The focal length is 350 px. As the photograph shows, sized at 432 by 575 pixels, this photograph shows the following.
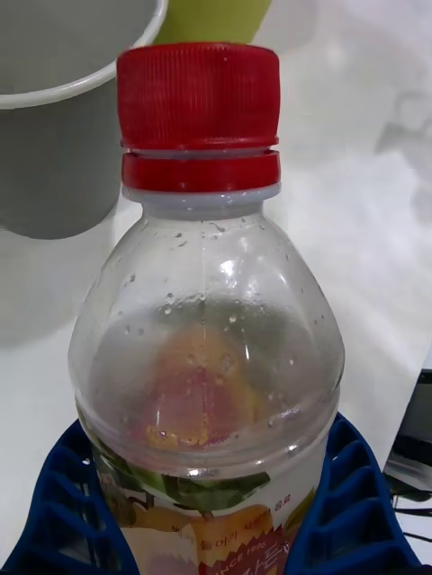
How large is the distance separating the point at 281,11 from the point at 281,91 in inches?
6.05

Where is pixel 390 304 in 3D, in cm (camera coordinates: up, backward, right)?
(-2.0, -46.6, 23.2)

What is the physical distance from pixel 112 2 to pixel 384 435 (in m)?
0.501

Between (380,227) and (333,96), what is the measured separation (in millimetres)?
215

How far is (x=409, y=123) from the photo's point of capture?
56.0 centimetres

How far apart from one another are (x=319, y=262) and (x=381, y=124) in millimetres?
270

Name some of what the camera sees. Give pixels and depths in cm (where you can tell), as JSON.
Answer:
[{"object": "gray bin", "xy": [62, 117], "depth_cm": 18.8}, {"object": "plastic bottle", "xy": [206, 342]}]

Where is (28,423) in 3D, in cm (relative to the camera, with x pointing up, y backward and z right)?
(-12.5, -32.7, -17.4)

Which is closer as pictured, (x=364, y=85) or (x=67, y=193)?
(x=67, y=193)

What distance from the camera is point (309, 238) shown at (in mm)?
457

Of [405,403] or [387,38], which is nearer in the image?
[405,403]

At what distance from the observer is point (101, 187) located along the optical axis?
0.307 metres

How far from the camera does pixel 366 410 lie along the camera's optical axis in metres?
0.419

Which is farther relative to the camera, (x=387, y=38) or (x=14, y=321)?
(x=387, y=38)

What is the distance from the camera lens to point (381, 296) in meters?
0.465

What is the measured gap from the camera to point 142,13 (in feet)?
0.801

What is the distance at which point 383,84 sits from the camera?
0.567 meters

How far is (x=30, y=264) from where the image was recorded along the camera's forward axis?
362 mm
